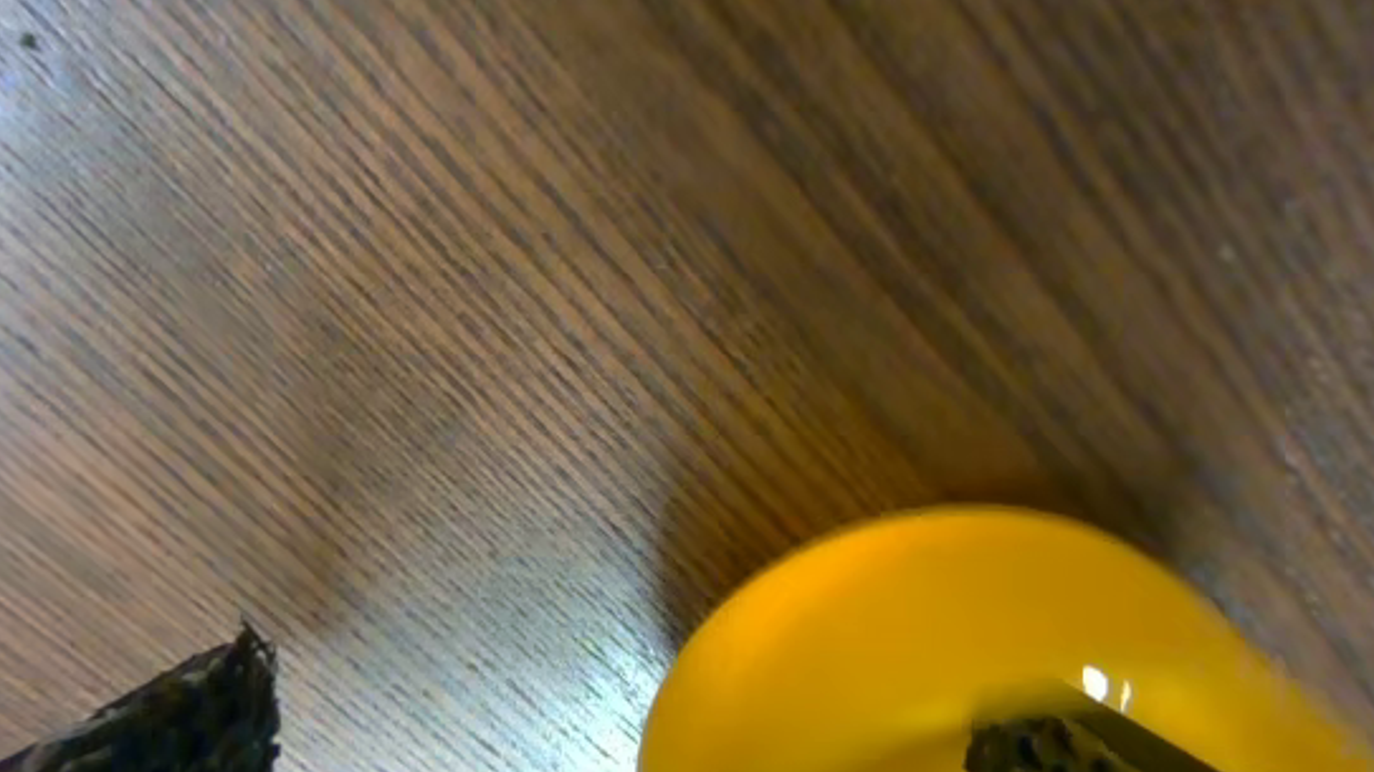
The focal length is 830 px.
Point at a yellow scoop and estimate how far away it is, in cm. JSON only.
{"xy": [917, 631], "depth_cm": 8.7}
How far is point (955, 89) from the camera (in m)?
0.078
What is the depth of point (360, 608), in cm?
10.4
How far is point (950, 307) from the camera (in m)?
0.086
